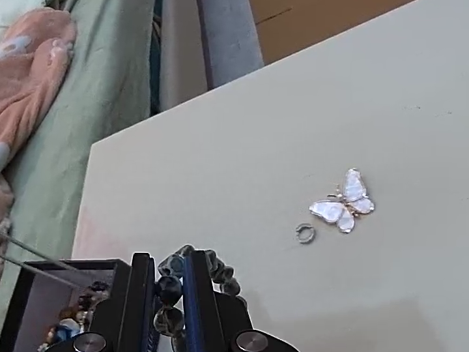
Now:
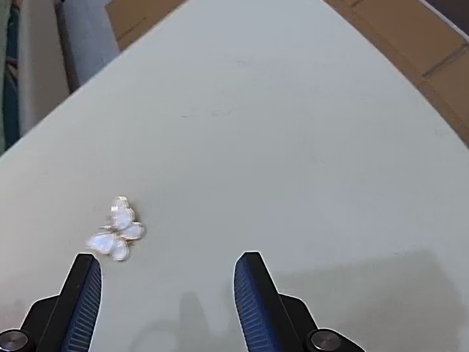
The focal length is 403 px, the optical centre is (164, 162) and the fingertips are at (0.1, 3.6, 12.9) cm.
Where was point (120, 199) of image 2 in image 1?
[351, 172]
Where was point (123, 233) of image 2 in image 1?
[352, 205]
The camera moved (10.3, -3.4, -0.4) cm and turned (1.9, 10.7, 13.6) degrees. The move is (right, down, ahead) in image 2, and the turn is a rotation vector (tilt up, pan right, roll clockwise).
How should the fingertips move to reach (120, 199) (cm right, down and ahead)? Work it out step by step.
In image 1: (351, 172)
Lens distortion: too large to triangulate
Depth by eye ≈ 25.8 cm
Right of the camera = (x - centre x) · depth / focal length = (120 - 164) · 25.8 / 403 = -2.8 cm
Down from the camera = (y - centre y) · depth / focal length = (199 - 162) · 25.8 / 403 = 2.4 cm
Offset = (right, down, depth) - fingertips = (-2.8, 2.4, 25.8) - (0.1, 3.6, 12.9) = (-2.9, -1.2, 12.9) cm
Would closing now pinch that exact spot? no
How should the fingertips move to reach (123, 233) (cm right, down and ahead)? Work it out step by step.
In image 1: (352, 205)
Lens distortion: too large to triangulate
Depth by eye ≈ 25.3 cm
Right of the camera = (x - centre x) · depth / focal length = (123 - 164) · 25.3 / 403 = -2.6 cm
Down from the camera = (y - centre y) · depth / focal length = (233 - 162) · 25.3 / 403 = 4.5 cm
Offset = (right, down, depth) - fingertips = (-2.6, 4.5, 25.3) - (0.1, 3.6, 12.9) = (-2.7, 0.9, 12.4) cm
Would closing now pinch that exact spot? no
